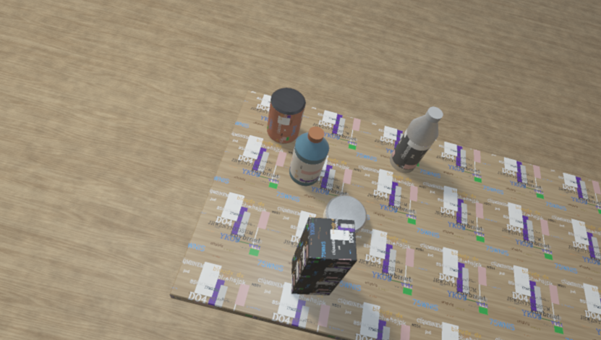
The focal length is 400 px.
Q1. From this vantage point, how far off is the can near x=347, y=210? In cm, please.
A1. 80.1 centimetres

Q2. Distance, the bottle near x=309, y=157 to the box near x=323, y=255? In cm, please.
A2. 24.6 centimetres

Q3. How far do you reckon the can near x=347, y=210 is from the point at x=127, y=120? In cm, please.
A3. 148.0 centimetres

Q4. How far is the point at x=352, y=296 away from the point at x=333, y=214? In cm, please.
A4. 15.9 centimetres

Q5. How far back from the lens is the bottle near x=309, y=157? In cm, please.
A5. 76.9 centimetres

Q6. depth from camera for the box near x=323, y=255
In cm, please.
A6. 57.3 centimetres

